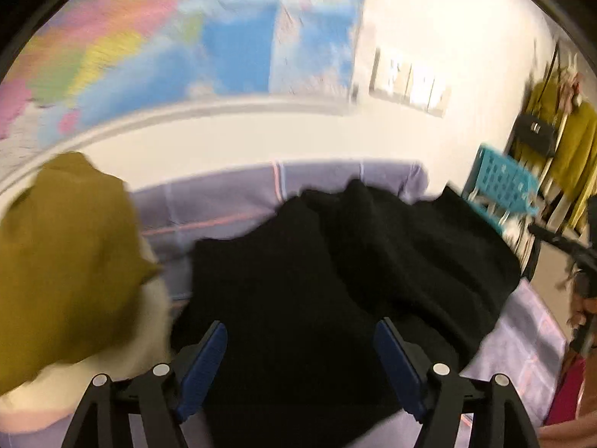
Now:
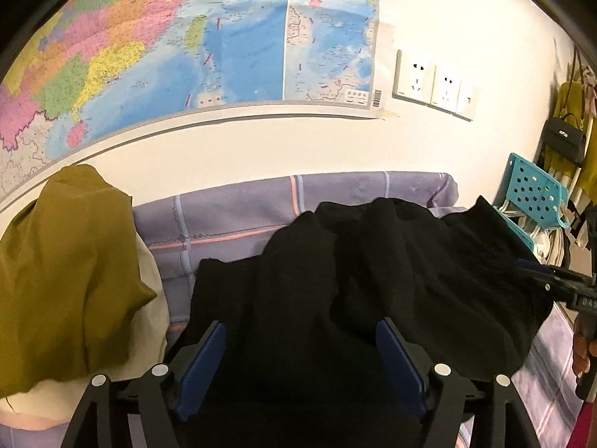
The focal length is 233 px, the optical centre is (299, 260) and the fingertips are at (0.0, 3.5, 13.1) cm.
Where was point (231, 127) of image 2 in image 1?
[221, 116]
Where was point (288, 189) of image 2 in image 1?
[271, 175]
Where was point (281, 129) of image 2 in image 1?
[267, 120]
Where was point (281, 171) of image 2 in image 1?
[265, 158]
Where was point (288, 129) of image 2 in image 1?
[273, 119]
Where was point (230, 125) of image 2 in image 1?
[220, 115]
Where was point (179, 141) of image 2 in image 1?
[171, 129]
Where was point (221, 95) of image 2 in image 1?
[213, 86]
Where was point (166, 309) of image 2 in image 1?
[165, 289]
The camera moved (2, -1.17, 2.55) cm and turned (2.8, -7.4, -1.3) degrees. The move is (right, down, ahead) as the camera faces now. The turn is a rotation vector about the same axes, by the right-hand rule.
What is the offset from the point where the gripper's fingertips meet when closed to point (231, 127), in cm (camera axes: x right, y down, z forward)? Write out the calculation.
Same point in image 1: (221, 116)
Lens distortion: too large to triangulate
Depth by eye ≈ 24.8 cm
Right of the camera ≈ -8.5 cm
Down from the camera ≈ -16.7 cm
Offset = (right, down, depth) − fingertips = (-8.5, -16.7, 24.8) − (0.0, 3.5, 13.1) = (-8.5, -20.2, 11.7) cm
Is that point where the fingertips would close? no
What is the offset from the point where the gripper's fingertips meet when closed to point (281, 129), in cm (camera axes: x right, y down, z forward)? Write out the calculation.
Same point in image 1: (267, 120)
Lens distortion: too large to triangulate
Depth by eye ≈ 27.3 cm
Right of the camera ≈ -2.3 cm
Down from the camera ≈ -17.4 cm
Offset = (right, down, depth) − fingertips = (-2.3, -17.4, 27.3) − (0.0, 3.5, 13.1) = (-2.3, -20.9, 14.2) cm
Is that point where the fingertips would close? no
